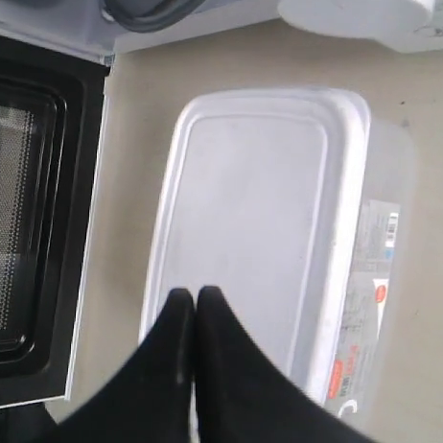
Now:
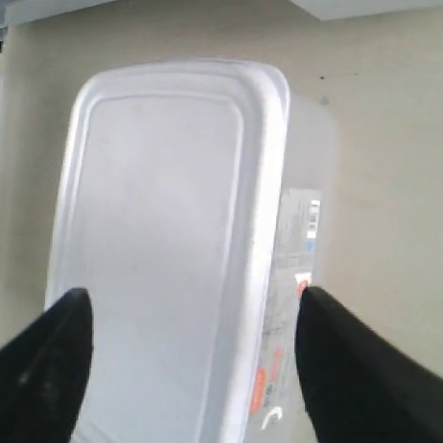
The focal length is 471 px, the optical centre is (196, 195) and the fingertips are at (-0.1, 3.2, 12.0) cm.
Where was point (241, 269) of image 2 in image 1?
[322, 268]
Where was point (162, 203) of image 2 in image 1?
[252, 210]
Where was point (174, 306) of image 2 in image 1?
[260, 298]
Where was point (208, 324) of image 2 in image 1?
[291, 315]
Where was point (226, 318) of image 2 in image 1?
[308, 311]
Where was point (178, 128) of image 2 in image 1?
[269, 145]
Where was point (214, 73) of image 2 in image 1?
[302, 98]
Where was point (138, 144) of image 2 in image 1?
[232, 157]
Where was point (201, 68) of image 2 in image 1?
[291, 93]
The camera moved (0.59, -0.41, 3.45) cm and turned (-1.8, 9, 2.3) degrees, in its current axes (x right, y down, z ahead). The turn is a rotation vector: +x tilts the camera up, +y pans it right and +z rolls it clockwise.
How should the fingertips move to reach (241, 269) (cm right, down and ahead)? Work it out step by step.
In image 1: (322, 268)
Lens distortion: small
Corrected for the turn = (322, 268) rotated by (1.8, -9, -2.3) degrees = (247, 248)
Disparity in y = 248 - 269 = -21 px
Pixels from centre = 248 - 195 = 53 px
Depth = (focal length * move down - pixels from centre * move ahead) / disparity = (471 * (-0.41) - 53 * 3.45) / (-21) = (-193.11 - 182.85) / (-21) = -375.96 / (-21) = 17.9 cm
Right of the camera = (x - centre x) * depth / focal length = (241 - 196) * 17.9 / 471 = 1.7 cm
Down from the camera = (y - centre y) * depth / focal length = (269 - 195) * 17.9 / 471 = 2.8 cm
Offset = (right, down, depth) - fingertips = (1.7, 2.8, 17.9) - (-0.1, 3.2, 12.0) = (1.8, -0.4, 5.9) cm
If I closed now, would that point be between the fingertips? no
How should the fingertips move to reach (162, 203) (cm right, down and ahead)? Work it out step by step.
In image 1: (252, 210)
Lens distortion: small
Corrected for the turn = (252, 210) rotated by (1.8, -9, -2.3) degrees = (178, 194)
Disparity in x = 178 - 162 = 16 px
Pixels from centre = 178 - 196 = -18 px
Depth = (focal length * move right - pixels from centre * move ahead) / disparity = (471 * 0.59 - (-18) * 3.45) / 16 = (277.89 - (-62.1)) / 16 = 339.99 / 16 = 21.2 cm
Right of the camera = (x - centre x) * depth / focal length = (162 - 196) * 21.2 / 471 = -1.5 cm
Down from the camera = (y - centre y) * depth / focal length = (203 - 195) * 21.2 / 471 = 0.4 cm
Offset = (right, down, depth) - fingertips = (-1.5, 0.4, 21.2) - (-0.1, 3.2, 12.0) = (-1.4, -2.8, 9.2) cm
If I closed now, would that point be between the fingertips? no
